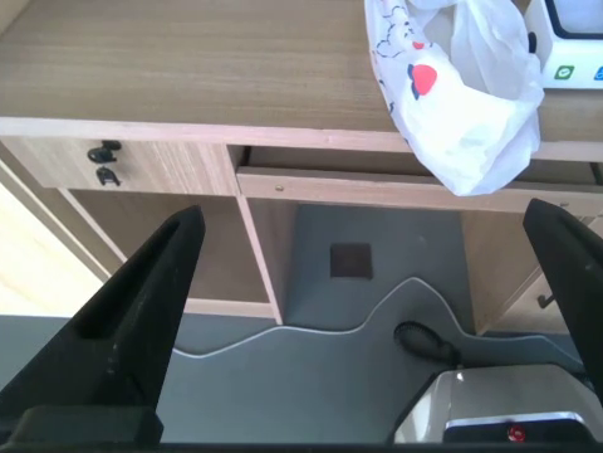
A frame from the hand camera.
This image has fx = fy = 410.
The spot at 35,39 lies at roughly 55.7 centimeters from the camera.
From where the picture was taken, the bag located at 462,102 is about 32.8 centimeters away.
Of the spot at 573,380 and the spot at 214,295, the camera is farther from the spot at 214,295.
